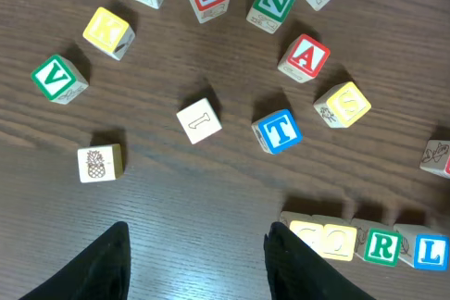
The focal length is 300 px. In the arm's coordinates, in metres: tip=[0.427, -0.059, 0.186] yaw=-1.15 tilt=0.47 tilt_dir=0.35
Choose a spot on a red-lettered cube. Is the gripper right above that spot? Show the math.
Red-lettered cube: at (307, 54)
Going straight down, the gripper lands at: (187, 172)
Gap right in the picture ≈ 0.102 m
Gap up in the picture ≈ 0.106 m
Picture right, in the arm's axes = (cos(yaw), sin(yaw)) = (cos(-1.15), sin(-1.15)) = (0.408, -0.913)
Picture up, in the arm's axes = (-sin(yaw), cos(yaw)) = (0.913, 0.408)
Move = gap right * picture right + gap up * picture up = 0.102 * (0.408, -0.913) + 0.106 * (0.913, 0.408) = (0.138, -0.050) m
Target = tip + move = (0.427, -0.059) + (0.138, -0.050) = (0.565, -0.109) m
Distance to move = sqrt(0.138^2 + (-0.050)^2) = 0.147 m
Lined up (within 0.02 m)? 0.147 >= 0.02, so no
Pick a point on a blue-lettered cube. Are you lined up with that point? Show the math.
Blue-lettered cube: at (277, 131)
Going straight down, the gripper lands at: (187, 172)
Gap right in the picture ≈ 0.076 m
Gap up in the picture ≈ 0.038 m
Picture right, in the arm's axes = (cos(yaw), sin(yaw)) = (cos(-1.15), sin(-1.15)) = (0.408, -0.913)
Picture up, in the arm's axes = (-sin(yaw), cos(yaw)) = (0.913, 0.408)
Move = gap right * picture right + gap up * picture up = 0.076 * (0.408, -0.913) + 0.038 * (0.913, 0.408) = (0.066, -0.054) m
Target = tip + move = (0.427, -0.059) + (0.066, -0.054) = (0.493, -0.113) m
Distance to move = sqrt(0.066^2 + (-0.054)^2) = 0.085 m
Lined up (within 0.02 m)? 0.085 >= 0.02, so no
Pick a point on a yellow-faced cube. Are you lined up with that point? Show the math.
Yellow-faced cube: at (110, 35)
Going straight down, the gripper lands at: (187, 172)
Gap right in the picture ≈ -0.067 m
Gap up in the picture ≈ 0.119 m
Picture right, in the arm's axes = (cos(yaw), sin(yaw)) = (cos(-1.15), sin(-1.15)) = (0.408, -0.913)
Picture up, in the arm's axes = (-sin(yaw), cos(yaw)) = (0.913, 0.408)
Move = gap right * picture right + gap up * picture up = -0.067 * (0.408, -0.913) + 0.119 * (0.913, 0.408) = (0.081, 0.110) m
Target = tip + move = (0.427, -0.059) + (0.081, 0.110) = (0.508, 0.051) m
Distance to move = sqrt(0.081^2 + 0.110^2) = 0.137 m
Lined up (within 0.02 m)? 0.137 >= 0.02, so no
